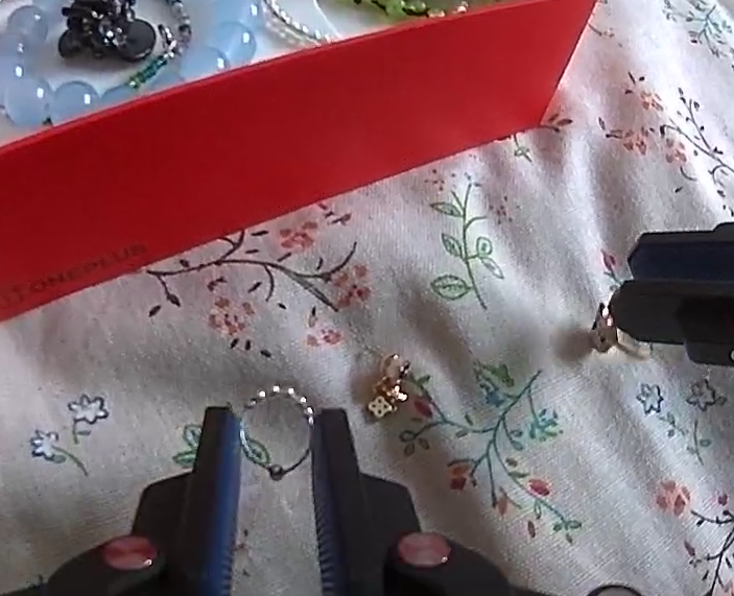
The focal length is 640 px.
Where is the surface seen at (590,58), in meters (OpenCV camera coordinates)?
(0.083, -0.084, 0.212)

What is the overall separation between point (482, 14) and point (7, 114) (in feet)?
0.368

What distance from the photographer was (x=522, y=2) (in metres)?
0.142

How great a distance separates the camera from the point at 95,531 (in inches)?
5.00

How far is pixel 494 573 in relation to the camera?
78 mm

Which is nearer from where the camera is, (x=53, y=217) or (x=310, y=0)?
(x=53, y=217)

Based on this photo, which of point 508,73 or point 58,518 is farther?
point 508,73

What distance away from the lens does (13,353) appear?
14.0cm

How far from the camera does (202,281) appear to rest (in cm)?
15.7

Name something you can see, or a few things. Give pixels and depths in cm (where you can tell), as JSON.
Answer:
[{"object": "silver beaded ring", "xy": [281, 404]}, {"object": "blue bead bracelet", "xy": [202, 61]}, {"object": "red box", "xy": [256, 156], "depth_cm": 14.2}, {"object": "small gold charm", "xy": [388, 396], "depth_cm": 15.5}]

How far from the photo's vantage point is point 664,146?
19.9cm

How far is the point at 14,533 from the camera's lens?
12.1 cm

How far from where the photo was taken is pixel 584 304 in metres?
0.177

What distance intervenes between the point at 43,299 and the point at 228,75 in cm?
7.5

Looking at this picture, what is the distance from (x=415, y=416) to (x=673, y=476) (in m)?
0.077

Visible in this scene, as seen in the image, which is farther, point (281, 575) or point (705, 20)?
point (705, 20)

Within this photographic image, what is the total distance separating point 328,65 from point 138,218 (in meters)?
0.055

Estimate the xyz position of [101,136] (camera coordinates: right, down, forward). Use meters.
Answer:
(-0.050, -0.031, 0.111)
